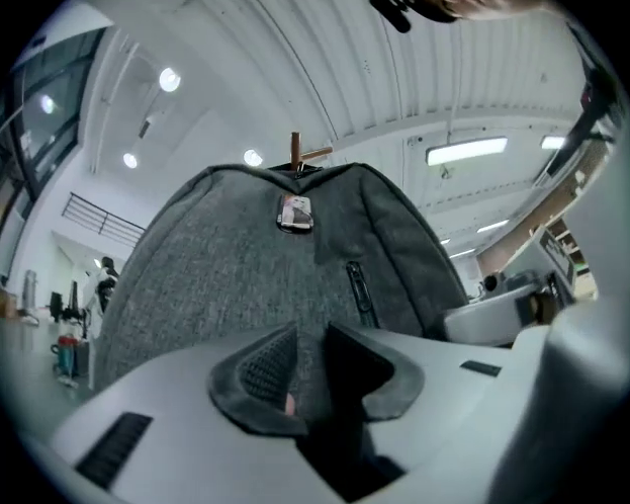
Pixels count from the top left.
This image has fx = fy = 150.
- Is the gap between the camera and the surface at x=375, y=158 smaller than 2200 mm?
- Yes.
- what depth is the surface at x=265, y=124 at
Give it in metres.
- About 1.144 m.
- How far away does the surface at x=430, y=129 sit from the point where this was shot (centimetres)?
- About 103.2 cm.
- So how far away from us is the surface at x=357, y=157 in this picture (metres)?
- About 1.573 m.
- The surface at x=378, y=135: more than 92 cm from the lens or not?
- Yes.
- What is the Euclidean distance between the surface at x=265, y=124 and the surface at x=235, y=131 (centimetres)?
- About 31.1 cm.
